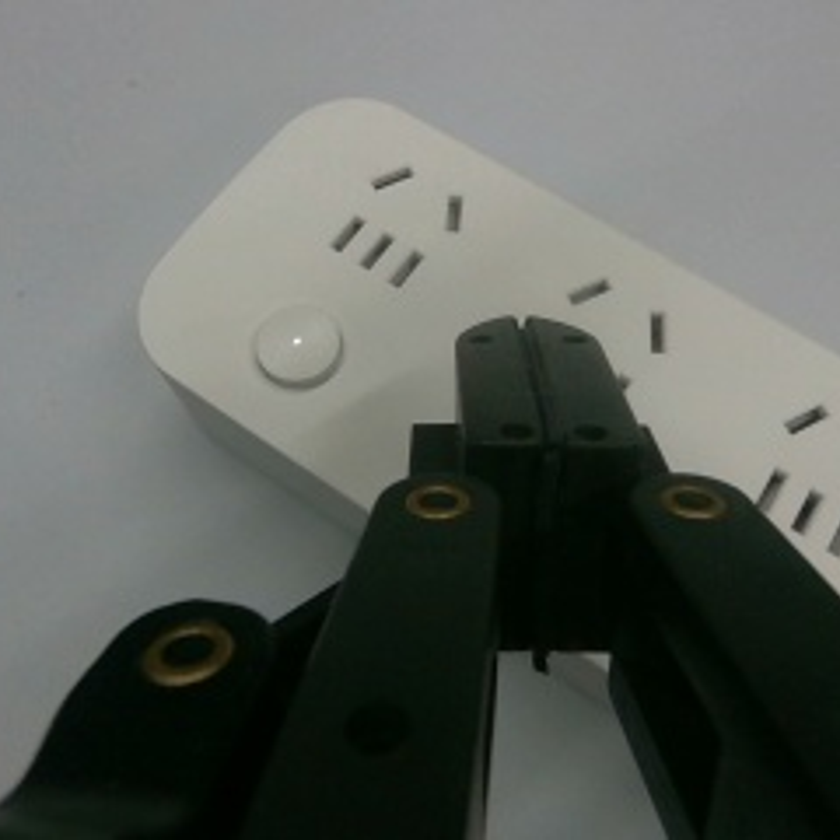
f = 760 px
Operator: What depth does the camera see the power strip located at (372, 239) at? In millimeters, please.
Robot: It's about 135mm away.
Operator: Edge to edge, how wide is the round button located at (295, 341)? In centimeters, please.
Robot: 1.4cm wide.
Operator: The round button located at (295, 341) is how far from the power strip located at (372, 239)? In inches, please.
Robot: Roughly 0.9in in a straight line.
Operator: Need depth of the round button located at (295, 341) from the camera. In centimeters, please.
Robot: Somewhere near 12.6cm.
